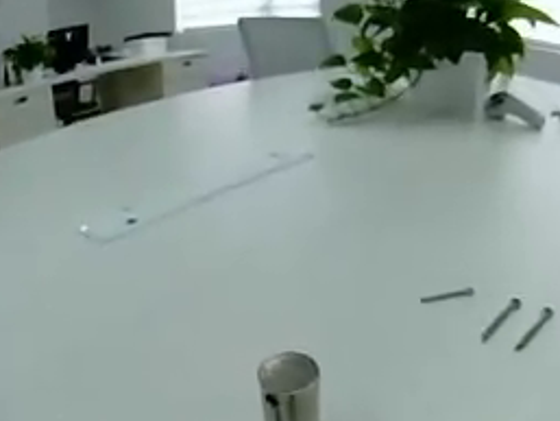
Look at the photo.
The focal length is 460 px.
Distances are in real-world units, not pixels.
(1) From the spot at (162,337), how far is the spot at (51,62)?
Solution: About 327.9 centimeters.
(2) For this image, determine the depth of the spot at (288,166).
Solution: About 53.7 centimeters.
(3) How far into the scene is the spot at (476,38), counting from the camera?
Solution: About 74.3 centimeters.
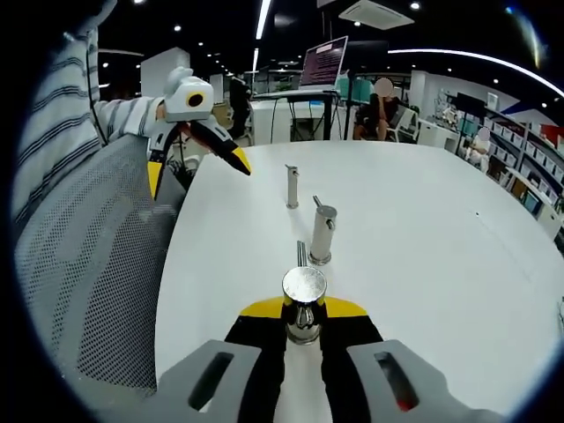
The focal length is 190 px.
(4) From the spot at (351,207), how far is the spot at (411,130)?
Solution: About 353.4 centimeters.
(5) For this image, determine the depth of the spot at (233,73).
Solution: About 412.9 centimeters.
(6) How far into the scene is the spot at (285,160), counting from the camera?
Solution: About 43.7 centimeters.
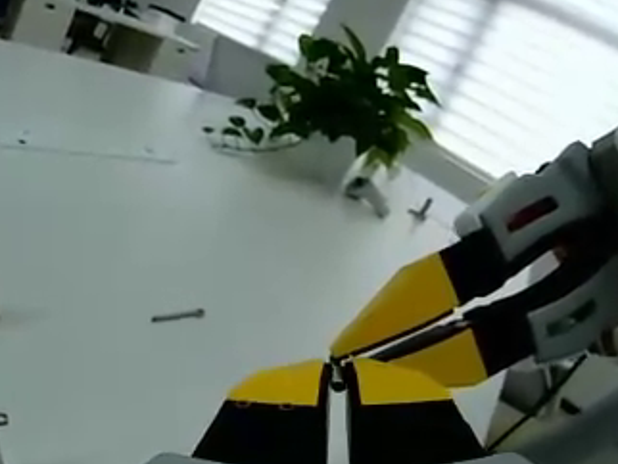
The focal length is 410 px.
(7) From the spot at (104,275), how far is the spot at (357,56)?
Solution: About 77.3 centimeters.
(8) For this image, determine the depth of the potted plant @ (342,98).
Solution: About 86.0 centimeters.
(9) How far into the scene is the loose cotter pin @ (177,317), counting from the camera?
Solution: About 32.2 centimeters.
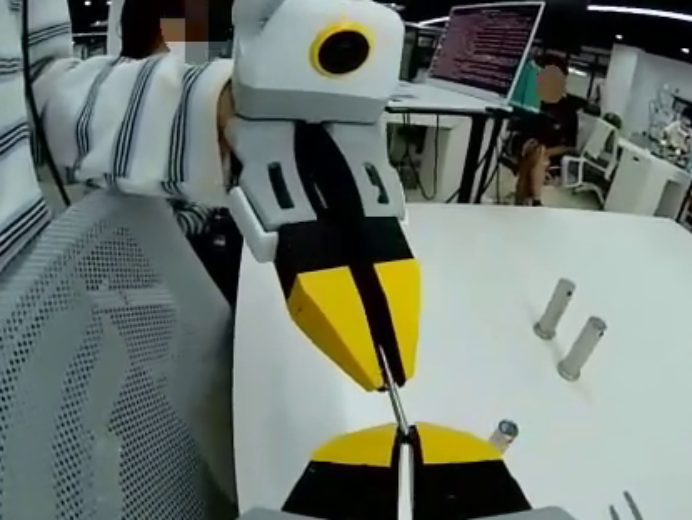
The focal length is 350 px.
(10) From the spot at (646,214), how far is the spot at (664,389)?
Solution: About 346.8 centimeters.
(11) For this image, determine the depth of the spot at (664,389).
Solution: About 24.3 centimeters.
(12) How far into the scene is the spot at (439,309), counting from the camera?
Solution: About 35.3 centimeters.
